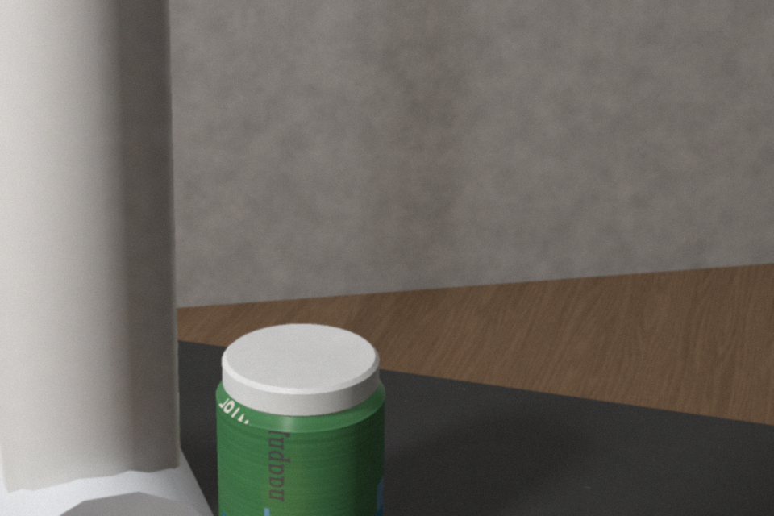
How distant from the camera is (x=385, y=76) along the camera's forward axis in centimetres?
325.3

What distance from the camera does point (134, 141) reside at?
479mm

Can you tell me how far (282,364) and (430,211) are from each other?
2622mm

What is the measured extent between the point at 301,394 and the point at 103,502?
0.823 feet

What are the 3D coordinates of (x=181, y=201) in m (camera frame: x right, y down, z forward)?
(-0.409, -0.112, 3.254)

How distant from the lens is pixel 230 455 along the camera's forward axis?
0.773 meters

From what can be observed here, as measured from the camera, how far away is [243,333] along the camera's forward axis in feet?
10.591

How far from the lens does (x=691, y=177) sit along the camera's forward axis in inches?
137.57

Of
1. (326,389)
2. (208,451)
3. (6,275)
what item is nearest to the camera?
(6,275)

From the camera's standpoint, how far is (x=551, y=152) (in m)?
3.397

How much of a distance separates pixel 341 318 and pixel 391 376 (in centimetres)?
229.2

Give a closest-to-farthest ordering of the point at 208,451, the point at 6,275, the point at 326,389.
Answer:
the point at 6,275
the point at 326,389
the point at 208,451

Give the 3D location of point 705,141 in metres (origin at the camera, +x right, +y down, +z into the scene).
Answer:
(0.676, -0.248, 3.469)

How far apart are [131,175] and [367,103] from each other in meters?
2.798

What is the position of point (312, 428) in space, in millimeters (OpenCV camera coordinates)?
(-34, 79, 753)

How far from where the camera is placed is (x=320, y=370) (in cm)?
76.6

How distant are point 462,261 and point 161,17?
117.22 inches

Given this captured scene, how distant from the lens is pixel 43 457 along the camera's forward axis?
0.510 meters

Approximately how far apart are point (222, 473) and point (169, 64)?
1.096 ft

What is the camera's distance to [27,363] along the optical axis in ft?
1.638

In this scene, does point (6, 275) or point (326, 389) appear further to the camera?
point (326, 389)

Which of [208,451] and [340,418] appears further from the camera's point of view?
[208,451]

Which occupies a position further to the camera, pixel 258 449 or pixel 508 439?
pixel 508 439
